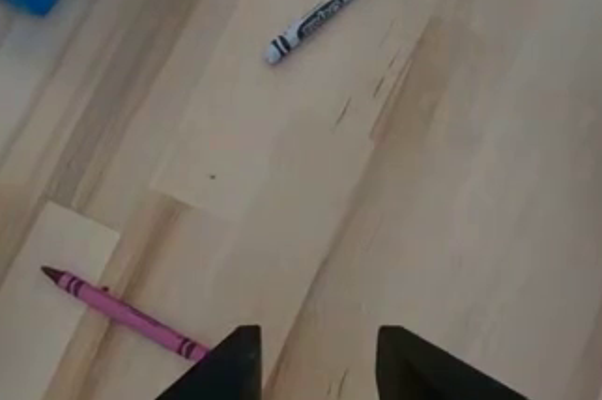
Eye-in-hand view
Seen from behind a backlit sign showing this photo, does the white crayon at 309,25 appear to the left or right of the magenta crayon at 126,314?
Left
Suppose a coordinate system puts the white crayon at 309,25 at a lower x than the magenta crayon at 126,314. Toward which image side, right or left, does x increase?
Left
